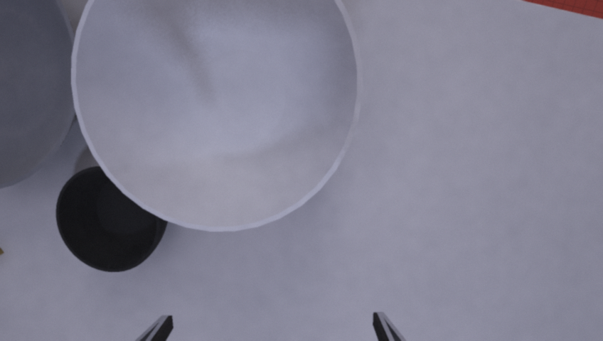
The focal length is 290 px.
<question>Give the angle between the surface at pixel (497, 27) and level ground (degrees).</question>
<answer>0</answer>
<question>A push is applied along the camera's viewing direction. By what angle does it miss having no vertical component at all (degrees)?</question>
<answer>81</answer>
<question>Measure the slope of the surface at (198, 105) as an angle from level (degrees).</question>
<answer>0</answer>
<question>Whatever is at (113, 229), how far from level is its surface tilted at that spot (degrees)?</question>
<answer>0</answer>
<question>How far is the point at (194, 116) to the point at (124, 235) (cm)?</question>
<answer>12</answer>
